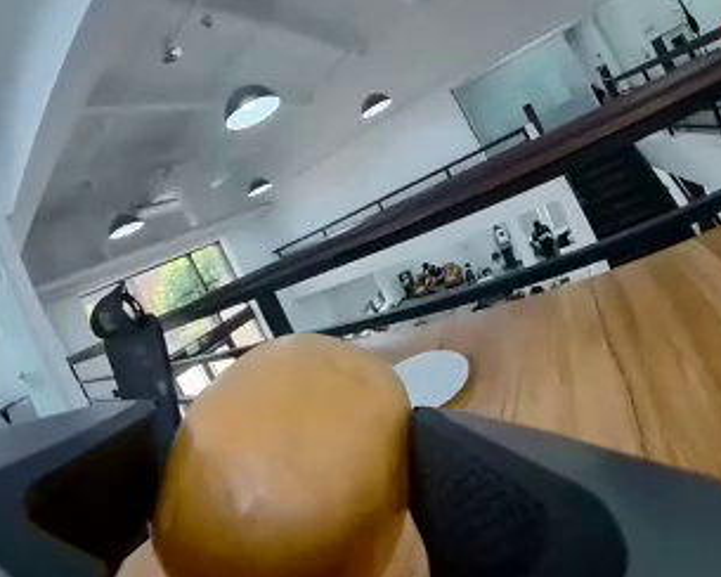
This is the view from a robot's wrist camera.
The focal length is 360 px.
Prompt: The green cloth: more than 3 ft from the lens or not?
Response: I can't answer that: there isn't a green cloth in the photo.

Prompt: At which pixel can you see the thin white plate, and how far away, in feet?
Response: (433, 377), 1.9 ft

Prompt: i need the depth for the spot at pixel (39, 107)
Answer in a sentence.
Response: The estimated depth of the spot at pixel (39, 107) from the camera is 3.8 ft.

